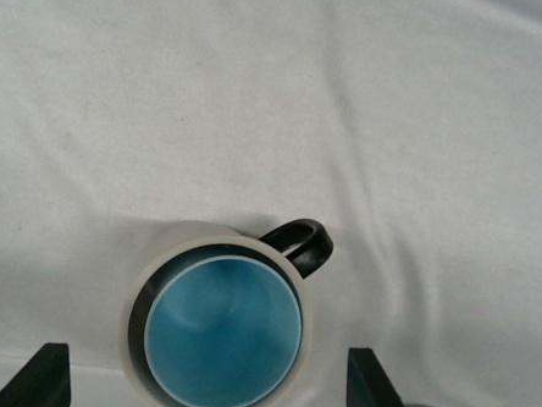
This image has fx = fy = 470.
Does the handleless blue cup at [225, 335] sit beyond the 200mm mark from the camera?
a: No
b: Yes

b

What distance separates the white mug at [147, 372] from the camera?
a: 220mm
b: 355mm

a

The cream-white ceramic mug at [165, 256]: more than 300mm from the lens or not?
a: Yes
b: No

b

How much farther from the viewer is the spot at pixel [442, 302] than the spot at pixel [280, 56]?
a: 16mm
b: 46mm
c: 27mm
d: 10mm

b

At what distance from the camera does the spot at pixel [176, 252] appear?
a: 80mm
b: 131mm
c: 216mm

c

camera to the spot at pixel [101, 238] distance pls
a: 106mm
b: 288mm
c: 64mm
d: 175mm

b

